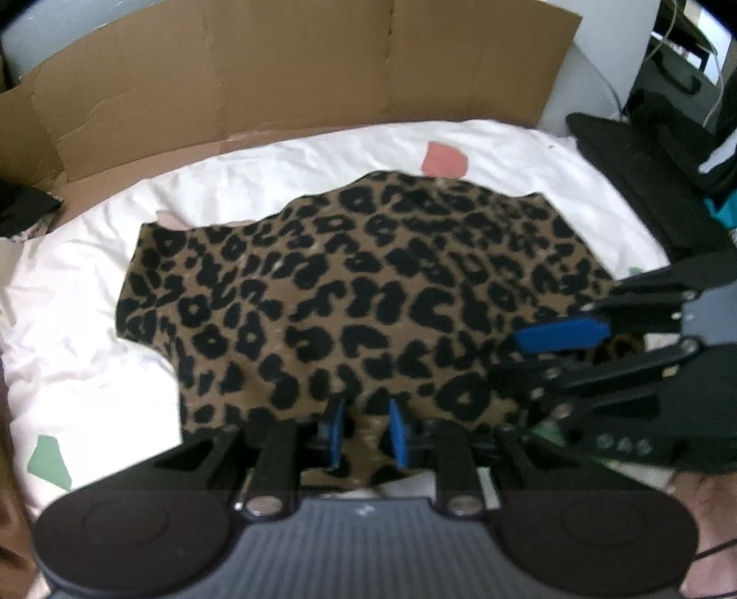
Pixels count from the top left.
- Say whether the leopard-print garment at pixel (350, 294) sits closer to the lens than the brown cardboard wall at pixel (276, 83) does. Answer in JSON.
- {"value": true}
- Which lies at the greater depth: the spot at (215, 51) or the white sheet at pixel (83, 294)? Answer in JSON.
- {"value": "spot at (215, 51)"}
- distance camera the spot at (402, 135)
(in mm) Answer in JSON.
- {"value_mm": 348}
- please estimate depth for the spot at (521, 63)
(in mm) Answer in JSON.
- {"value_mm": 307}
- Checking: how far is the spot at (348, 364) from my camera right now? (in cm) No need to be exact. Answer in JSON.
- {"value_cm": 17}
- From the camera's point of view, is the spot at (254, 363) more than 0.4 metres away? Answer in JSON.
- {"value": false}
